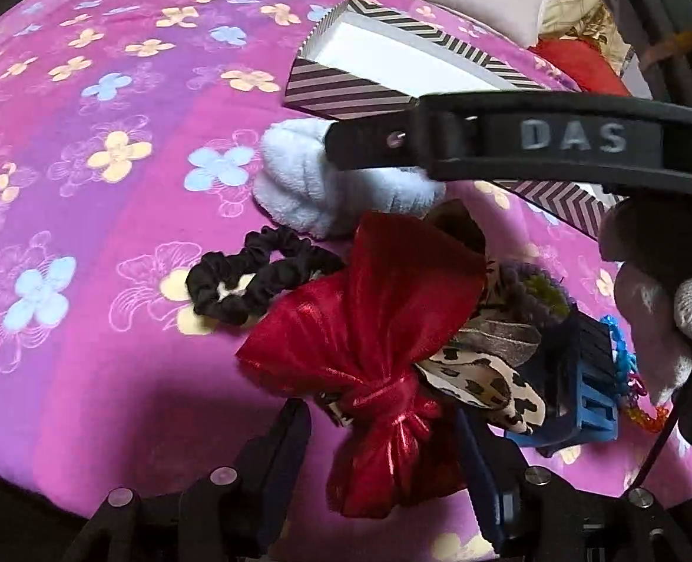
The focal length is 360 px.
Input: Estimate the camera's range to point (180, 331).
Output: About 13.3 centimeters from the camera.
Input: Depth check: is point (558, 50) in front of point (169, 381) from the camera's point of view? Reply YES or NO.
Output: NO
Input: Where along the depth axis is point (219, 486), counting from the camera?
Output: The depth is 6.9 centimeters.
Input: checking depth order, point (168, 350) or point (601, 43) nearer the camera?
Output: Pretty sure it's point (168, 350).
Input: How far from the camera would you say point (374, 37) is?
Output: 34.2 centimeters.
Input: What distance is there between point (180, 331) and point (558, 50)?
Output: Straight line: 107.9 centimeters.
